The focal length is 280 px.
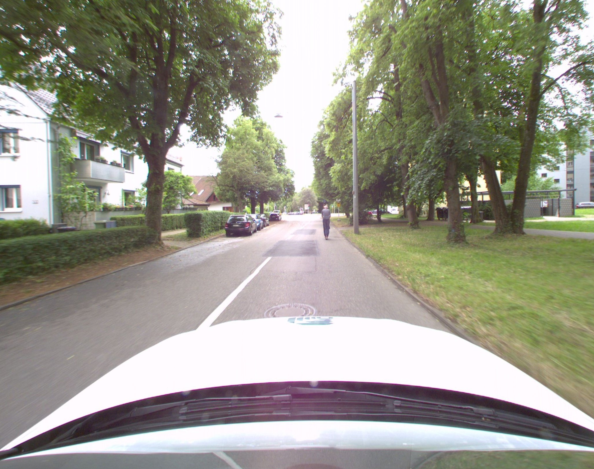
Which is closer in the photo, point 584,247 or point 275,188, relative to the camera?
point 584,247

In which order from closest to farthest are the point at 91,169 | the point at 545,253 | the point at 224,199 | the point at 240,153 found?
the point at 545,253, the point at 91,169, the point at 240,153, the point at 224,199

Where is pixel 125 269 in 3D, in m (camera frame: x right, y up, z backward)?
(-4.97, -0.97, -8.45)

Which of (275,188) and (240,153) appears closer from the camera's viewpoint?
(240,153)

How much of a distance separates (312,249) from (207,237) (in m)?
8.42

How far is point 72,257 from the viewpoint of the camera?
795 centimetres

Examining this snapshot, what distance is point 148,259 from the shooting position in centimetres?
991

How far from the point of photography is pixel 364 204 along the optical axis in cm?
2727

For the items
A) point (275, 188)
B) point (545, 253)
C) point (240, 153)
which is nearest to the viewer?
point (545, 253)

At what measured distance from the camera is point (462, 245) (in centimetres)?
962

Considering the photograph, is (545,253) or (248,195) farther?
(248,195)

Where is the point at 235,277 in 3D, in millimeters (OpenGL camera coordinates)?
(-1469, -988, -6899)

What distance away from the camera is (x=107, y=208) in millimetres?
16655

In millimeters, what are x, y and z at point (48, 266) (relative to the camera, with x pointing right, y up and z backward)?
(-6063, -758, -7196)

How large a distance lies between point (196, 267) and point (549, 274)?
8.47 m

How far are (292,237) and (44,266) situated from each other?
1140 cm

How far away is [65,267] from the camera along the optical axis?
7.72 m

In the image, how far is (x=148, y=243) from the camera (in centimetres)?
1147

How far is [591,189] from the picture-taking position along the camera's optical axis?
186 feet

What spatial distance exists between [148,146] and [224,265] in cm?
691

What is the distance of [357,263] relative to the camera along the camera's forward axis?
27.1 feet

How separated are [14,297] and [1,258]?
4.02 ft

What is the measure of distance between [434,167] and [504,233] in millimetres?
4976
